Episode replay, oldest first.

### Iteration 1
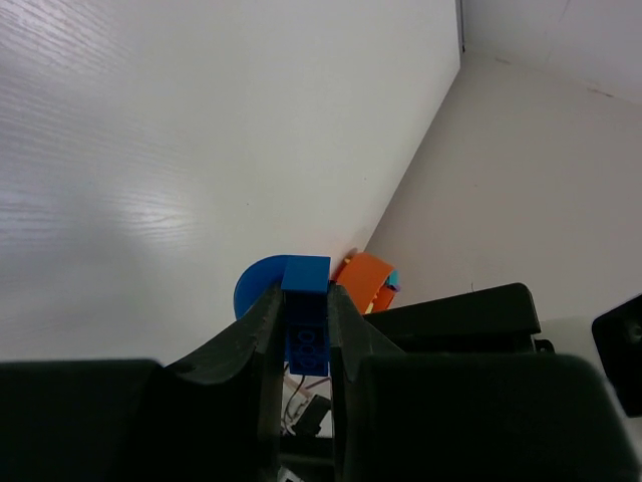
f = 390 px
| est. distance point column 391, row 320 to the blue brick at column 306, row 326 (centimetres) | 5.6 |
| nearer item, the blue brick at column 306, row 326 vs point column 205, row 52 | blue brick at column 306, row 326 |
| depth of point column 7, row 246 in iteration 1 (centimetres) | 20.0 |
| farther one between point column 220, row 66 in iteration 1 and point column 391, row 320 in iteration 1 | point column 220, row 66 in iteration 1 |

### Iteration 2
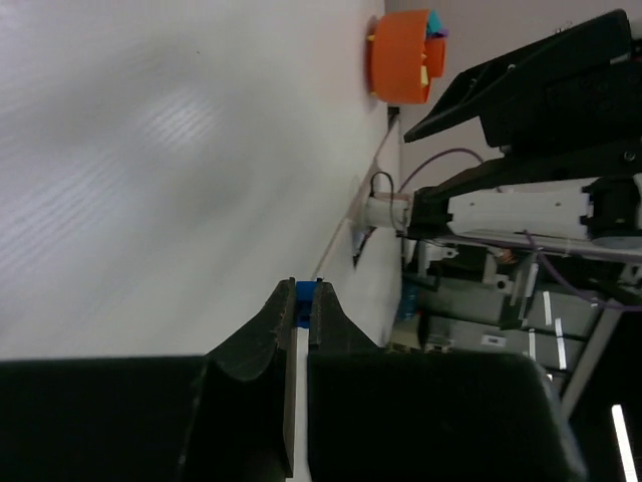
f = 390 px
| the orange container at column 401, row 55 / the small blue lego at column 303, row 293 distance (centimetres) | 58.8 |
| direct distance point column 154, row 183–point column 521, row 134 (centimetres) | 24.9 |
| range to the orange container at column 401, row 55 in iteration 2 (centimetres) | 61.7 |
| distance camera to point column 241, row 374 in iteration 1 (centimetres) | 6.3 |
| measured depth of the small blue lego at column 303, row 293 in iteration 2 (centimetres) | 13.5 |
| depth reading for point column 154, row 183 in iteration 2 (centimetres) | 25.2 |
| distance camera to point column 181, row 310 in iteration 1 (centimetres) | 37.1 |
